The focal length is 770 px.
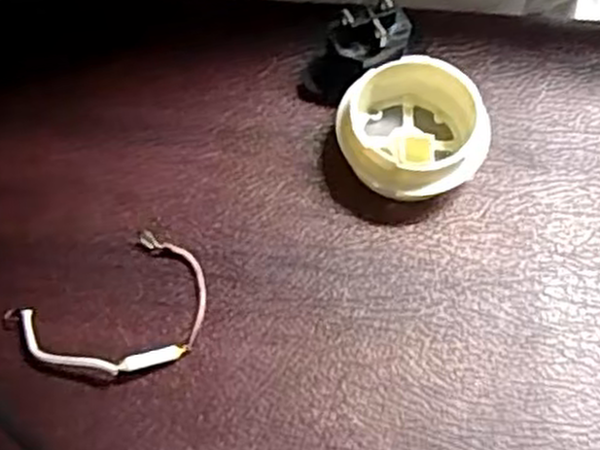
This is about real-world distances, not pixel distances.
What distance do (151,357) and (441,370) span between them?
87 mm

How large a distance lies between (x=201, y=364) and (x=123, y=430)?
30 mm

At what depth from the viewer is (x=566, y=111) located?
27.2 cm

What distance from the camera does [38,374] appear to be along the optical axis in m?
0.23

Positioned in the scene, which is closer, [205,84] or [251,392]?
[251,392]

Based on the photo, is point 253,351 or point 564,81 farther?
point 564,81

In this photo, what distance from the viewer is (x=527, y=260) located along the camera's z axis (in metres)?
0.25

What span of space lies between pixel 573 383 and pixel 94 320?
146mm

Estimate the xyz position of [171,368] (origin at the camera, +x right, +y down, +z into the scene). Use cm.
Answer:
(-3.9, 4.4, 23.3)

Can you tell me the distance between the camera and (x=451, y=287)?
0.25 m

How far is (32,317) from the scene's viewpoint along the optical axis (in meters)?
0.23

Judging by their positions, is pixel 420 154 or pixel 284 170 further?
pixel 284 170

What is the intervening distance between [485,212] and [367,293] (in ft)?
0.16

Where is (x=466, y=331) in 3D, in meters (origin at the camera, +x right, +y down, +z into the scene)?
(0.050, 0.033, 0.240)

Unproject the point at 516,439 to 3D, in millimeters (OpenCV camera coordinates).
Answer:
(62, 62, 227)

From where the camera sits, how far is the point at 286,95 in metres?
0.27

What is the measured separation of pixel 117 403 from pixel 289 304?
0.198 feet

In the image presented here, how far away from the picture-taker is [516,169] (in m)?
0.26

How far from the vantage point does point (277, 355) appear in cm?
23.6

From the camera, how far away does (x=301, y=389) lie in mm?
232

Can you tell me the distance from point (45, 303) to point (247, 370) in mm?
67
